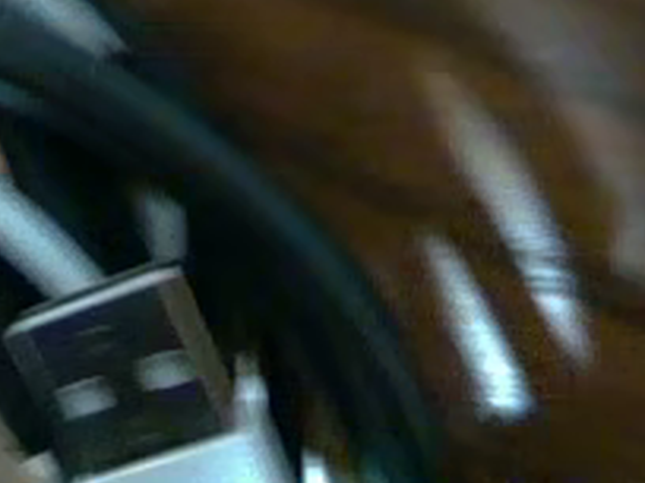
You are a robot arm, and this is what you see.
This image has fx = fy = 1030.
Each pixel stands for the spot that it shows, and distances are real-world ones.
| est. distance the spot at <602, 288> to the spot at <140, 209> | 38 millimetres |
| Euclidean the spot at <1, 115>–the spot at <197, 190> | 19 millimetres |
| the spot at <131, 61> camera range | 85 millimetres |
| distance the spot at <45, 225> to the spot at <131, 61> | 16 millimetres |
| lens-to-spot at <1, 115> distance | 87 millimetres |
